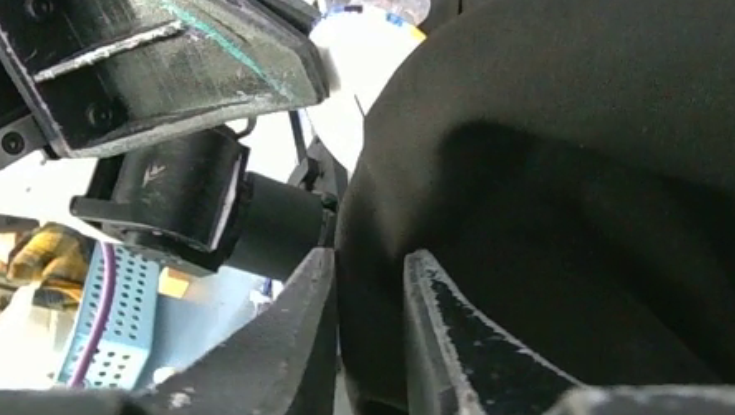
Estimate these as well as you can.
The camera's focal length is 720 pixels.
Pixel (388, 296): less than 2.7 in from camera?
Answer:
Nope
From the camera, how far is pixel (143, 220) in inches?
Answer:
Roughly 15.3 in.
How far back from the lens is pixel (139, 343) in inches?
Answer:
Its depth is about 30.0 in.
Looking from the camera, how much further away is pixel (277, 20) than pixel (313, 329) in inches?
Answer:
The gap is 1.8 in.
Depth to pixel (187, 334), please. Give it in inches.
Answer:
Looks like 27.7 in.
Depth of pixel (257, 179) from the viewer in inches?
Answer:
Depth: 17.6 in.
